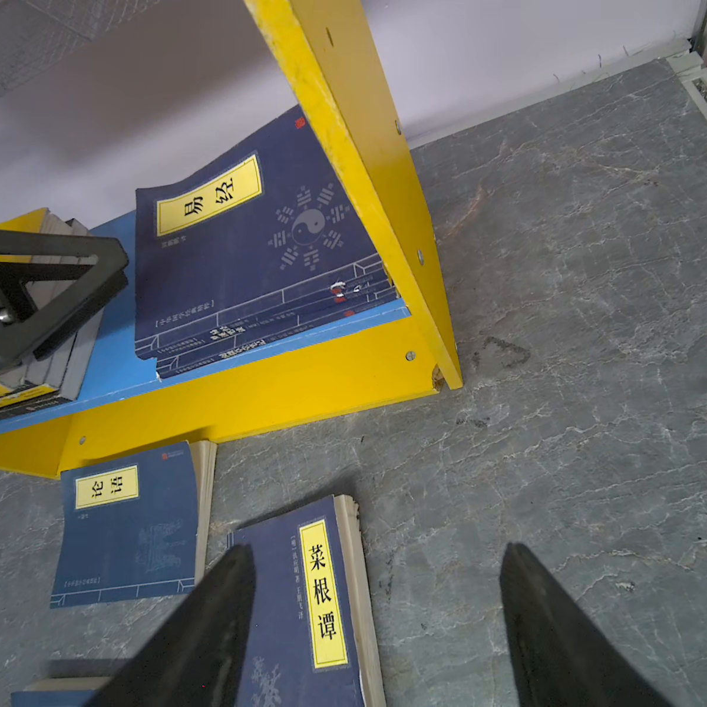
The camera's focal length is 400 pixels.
The sideways direction that takes the gripper toward the pale-yellow label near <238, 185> is left.
Toward the pale-yellow label near <238, 185>, the navy book near <258, 224> needs a camera-frame move of 17 millimetres to the left, 28 millimetres up and 13 millimetres forward.
In image coordinates, the cover near <301, 656> lies on the following side of the gripper: left.
